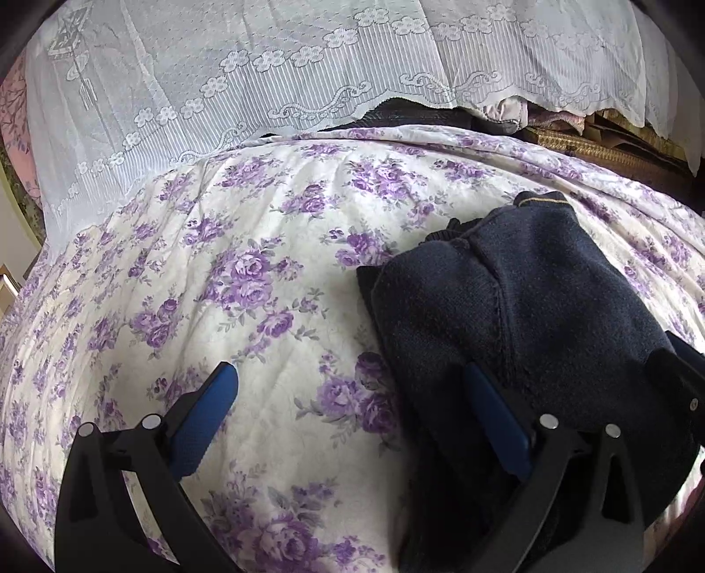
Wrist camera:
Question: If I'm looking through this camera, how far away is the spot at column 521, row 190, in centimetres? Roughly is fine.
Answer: 22 cm

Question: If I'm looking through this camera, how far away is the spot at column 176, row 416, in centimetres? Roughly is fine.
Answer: 6 cm

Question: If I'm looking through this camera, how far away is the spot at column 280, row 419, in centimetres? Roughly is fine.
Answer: 11 cm

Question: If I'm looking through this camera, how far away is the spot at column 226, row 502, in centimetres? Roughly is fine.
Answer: 8 cm

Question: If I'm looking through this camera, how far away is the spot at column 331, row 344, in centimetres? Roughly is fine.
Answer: 14 cm

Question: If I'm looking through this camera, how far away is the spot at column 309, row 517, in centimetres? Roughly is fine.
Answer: 8 cm

